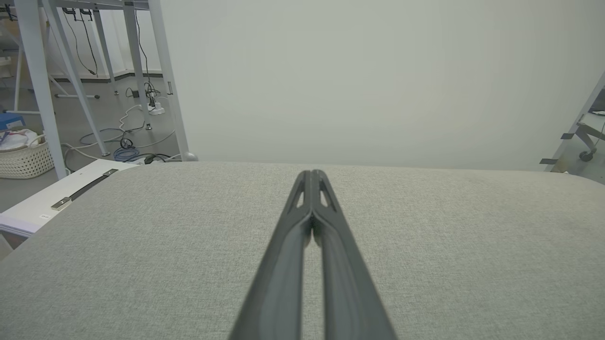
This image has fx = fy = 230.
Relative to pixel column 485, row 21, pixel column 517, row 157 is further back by 18.8 centimetres.
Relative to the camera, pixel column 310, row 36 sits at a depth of 54.4 centimetres.
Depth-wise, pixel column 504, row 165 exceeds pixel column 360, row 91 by 11.3 centimetres.
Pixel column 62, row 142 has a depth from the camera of 127.2 centimetres.
